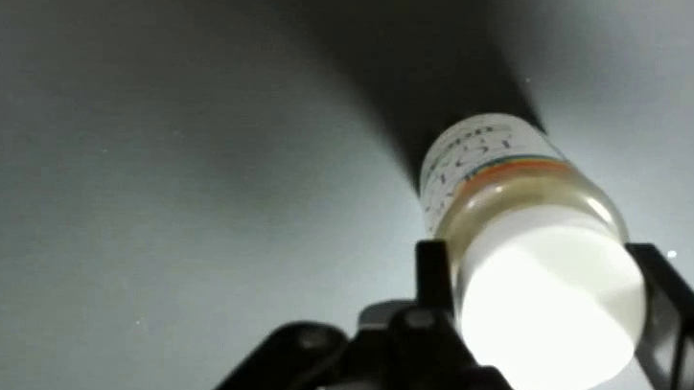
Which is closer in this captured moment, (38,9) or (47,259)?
(38,9)

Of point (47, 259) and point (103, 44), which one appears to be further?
point (47, 259)

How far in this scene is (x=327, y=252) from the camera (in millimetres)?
262

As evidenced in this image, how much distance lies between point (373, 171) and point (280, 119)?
1.46 inches

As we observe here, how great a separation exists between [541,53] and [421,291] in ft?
0.422

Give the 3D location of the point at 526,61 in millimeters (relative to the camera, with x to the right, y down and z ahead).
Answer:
(62, -46, 238)

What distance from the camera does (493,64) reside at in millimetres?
239

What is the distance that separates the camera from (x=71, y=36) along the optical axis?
0.244m

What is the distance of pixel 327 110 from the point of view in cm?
24.6

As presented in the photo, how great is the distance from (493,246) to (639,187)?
131 millimetres

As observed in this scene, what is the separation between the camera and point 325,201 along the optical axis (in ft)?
0.841

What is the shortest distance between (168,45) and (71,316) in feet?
0.361

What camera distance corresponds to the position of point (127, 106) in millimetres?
250

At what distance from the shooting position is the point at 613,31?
0.234 m

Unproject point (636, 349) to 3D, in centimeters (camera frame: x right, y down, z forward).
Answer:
(6.5, 3.5, 15.2)

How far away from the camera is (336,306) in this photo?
0.268 metres

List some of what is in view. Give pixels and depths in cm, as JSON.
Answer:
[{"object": "white lid", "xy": [553, 311], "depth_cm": 14.4}]
